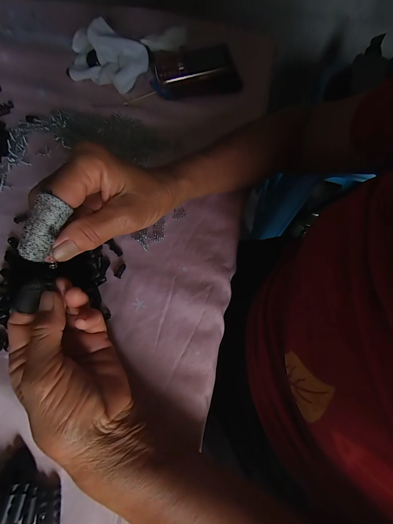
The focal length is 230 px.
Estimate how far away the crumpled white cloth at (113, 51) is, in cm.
36.6
